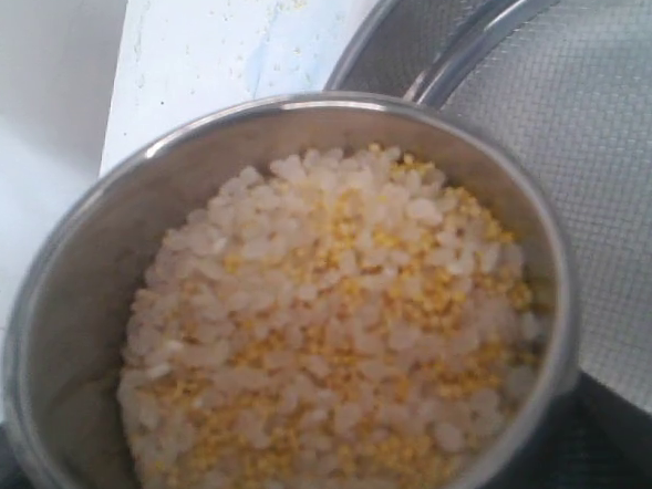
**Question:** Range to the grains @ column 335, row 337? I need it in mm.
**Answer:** 86 mm

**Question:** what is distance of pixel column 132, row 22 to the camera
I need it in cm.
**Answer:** 40.2 cm

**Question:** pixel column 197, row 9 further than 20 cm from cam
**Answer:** yep

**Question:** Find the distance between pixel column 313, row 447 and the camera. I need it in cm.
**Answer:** 7.4 cm

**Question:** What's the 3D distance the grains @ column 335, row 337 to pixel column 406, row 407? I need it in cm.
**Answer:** 1.5 cm

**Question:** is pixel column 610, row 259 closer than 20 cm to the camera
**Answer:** yep

